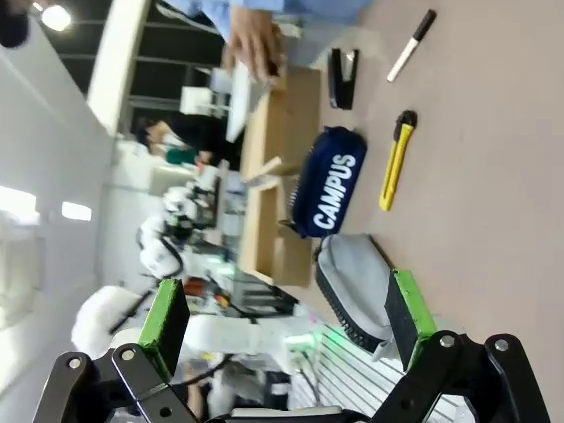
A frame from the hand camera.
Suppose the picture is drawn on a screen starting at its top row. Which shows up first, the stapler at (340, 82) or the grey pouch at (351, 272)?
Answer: the stapler
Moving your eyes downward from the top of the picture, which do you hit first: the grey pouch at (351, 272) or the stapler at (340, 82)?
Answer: the stapler
